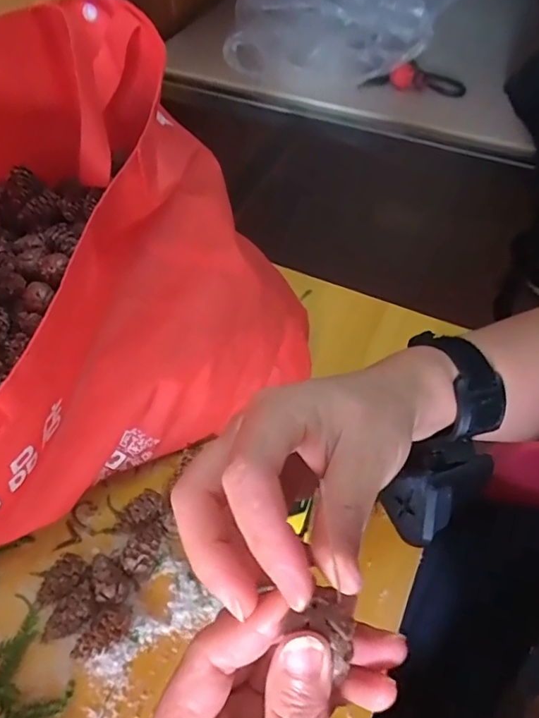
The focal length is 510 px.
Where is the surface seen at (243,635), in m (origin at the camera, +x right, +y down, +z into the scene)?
(-0.008, 0.087, 0.162)

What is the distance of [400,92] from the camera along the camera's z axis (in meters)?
0.628

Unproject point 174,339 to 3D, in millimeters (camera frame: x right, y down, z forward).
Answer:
(-63, -13, 337)

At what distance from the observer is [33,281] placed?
1.276 feet

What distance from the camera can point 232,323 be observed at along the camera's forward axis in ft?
1.183

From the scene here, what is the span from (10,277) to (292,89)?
44.6cm

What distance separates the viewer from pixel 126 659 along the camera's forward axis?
1.067 ft

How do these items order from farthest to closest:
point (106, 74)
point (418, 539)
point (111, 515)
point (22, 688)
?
1. point (106, 74)
2. point (111, 515)
3. point (22, 688)
4. point (418, 539)

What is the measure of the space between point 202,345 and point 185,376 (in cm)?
2.4

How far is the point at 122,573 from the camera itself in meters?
0.339

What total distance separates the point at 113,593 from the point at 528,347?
29.5 cm

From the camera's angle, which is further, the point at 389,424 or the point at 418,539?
the point at 418,539

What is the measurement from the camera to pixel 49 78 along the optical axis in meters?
0.400

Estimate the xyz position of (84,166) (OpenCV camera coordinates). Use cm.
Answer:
(-14.5, -15.1, 39.7)

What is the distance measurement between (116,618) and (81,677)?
1.65 inches

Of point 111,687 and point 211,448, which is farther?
point 111,687

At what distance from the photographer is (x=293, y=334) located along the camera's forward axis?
16.40 inches

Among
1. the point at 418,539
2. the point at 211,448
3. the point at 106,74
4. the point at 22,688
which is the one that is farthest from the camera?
the point at 106,74

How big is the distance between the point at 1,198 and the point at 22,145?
0.157 feet

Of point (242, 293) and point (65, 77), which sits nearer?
point (242, 293)

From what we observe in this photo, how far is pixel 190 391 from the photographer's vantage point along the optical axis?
34.4 cm

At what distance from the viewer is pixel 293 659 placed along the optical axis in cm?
15.1
